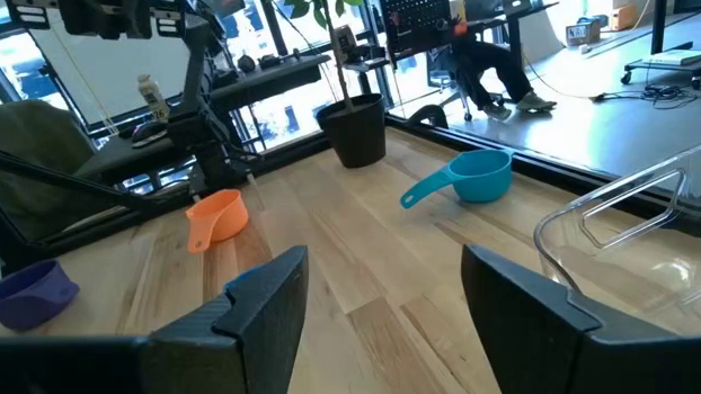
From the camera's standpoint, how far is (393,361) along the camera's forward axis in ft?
0.888

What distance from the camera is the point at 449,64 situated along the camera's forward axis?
282.6cm

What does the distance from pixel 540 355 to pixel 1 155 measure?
807mm

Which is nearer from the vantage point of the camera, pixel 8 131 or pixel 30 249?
pixel 30 249

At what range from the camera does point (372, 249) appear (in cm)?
40.7

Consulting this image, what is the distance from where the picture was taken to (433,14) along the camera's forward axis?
2188mm

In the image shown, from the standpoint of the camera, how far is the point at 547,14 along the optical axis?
10.812 feet

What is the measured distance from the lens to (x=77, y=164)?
3.938 feet

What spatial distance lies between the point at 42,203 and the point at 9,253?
0.794m

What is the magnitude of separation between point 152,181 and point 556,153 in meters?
2.139

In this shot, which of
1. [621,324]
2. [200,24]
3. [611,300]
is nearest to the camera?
[621,324]

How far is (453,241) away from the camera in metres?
0.378

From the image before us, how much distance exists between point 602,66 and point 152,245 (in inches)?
148.44

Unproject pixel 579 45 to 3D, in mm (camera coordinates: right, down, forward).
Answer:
(2228, -1474, 3491)

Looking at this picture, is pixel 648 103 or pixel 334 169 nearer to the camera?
pixel 334 169

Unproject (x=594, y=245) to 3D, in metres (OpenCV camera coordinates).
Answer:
(0.213, 0.043, 0.314)

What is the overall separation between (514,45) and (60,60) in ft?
8.939

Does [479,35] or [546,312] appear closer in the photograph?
[546,312]

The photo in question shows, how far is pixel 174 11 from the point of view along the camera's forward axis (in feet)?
1.622

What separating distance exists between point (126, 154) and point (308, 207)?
30.76 inches

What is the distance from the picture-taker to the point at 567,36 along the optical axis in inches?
137.22

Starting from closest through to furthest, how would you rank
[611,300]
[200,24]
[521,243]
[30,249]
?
[611,300] < [521,243] < [30,249] < [200,24]

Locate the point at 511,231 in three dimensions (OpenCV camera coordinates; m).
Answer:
(0.161, 0.035, 0.364)
